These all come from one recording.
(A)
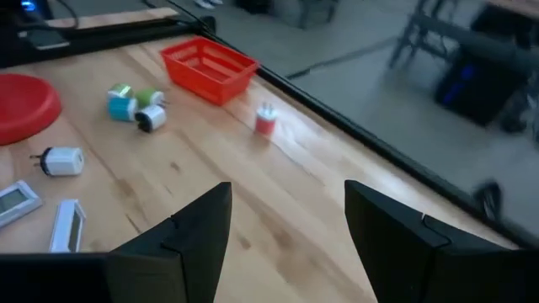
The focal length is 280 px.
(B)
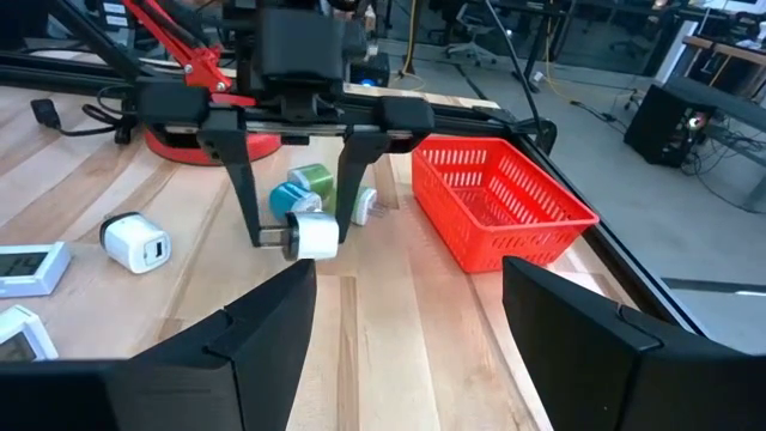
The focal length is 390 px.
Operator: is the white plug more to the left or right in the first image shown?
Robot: Left
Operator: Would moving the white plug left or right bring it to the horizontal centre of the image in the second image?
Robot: Right
